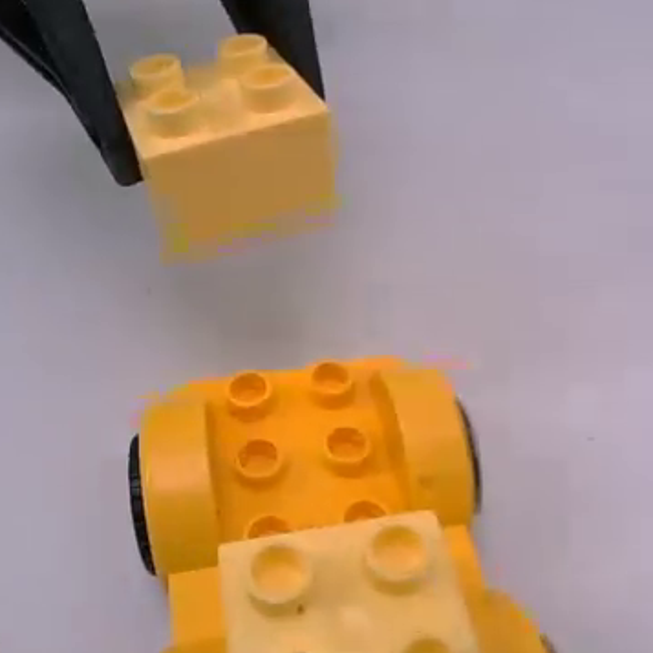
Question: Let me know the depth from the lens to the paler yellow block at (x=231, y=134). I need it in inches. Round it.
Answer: Estimated at 4 inches.

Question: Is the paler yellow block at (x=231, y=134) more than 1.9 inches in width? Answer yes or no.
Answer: No

